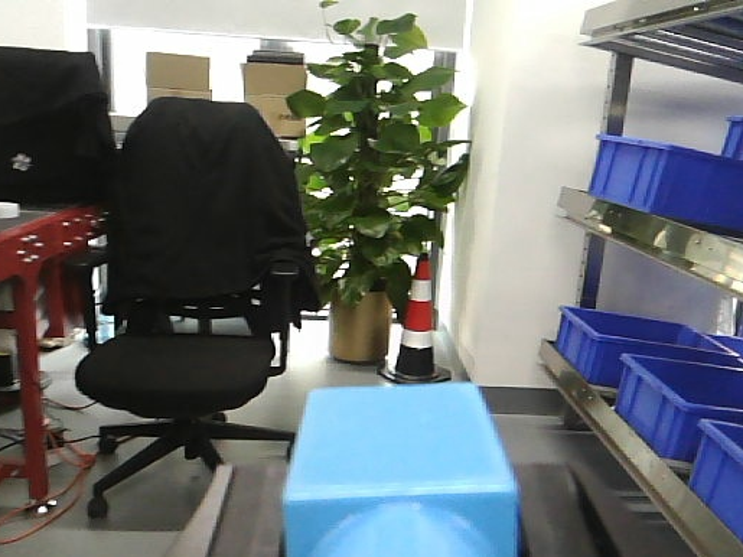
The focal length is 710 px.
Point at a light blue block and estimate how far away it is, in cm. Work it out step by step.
Pixel: (393, 456)
Opposite edges: (286, 544), (516, 536)
Size in pixels = √((516 − 286)² + (544 − 536)²) = 230 px
Actual size ≈ 2.8 cm
Distance = focal length × actual size / size in pixels = 710 × 2.8 / 230 = 8.6 cm
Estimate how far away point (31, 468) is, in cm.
194.2
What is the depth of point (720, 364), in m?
2.18
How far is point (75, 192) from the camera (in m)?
2.19
